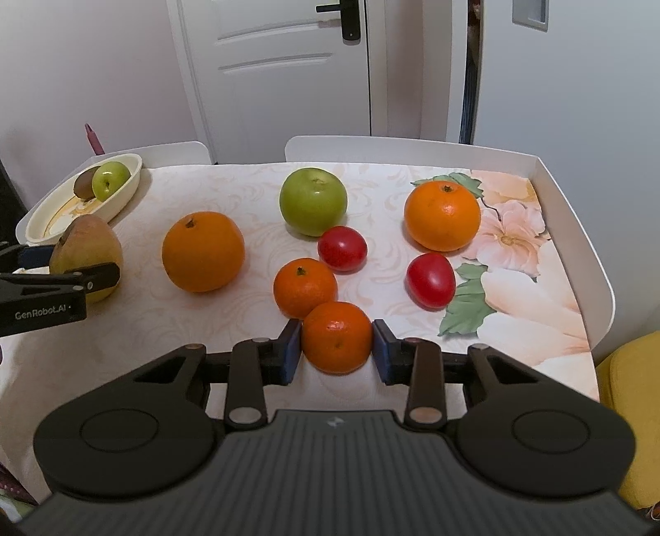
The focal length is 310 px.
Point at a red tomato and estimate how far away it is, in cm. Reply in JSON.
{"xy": [429, 276], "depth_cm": 17.9}
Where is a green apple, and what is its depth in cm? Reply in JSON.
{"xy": [312, 196], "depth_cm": 21.6}
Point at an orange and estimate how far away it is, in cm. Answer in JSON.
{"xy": [441, 212], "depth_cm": 20.0}
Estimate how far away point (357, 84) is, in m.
1.024
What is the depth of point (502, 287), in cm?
19.1
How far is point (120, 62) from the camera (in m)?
0.748
